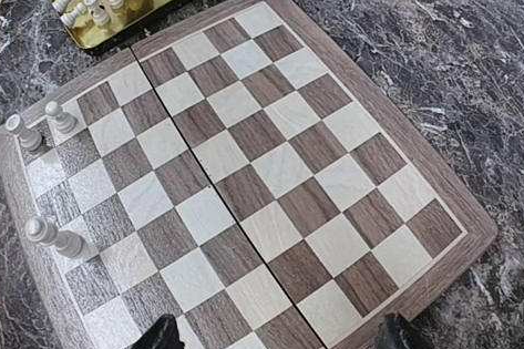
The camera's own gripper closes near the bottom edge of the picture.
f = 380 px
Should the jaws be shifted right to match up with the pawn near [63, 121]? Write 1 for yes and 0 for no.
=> 0
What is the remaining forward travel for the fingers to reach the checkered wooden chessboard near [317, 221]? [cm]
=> Estimated 12.8 cm.
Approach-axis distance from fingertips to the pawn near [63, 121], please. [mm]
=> I'd say 170 mm.
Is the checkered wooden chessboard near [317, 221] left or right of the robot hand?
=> I'd say right.
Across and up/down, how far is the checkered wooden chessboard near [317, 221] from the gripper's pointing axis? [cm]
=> You'd move 2.3 cm right and 5.8 cm down.
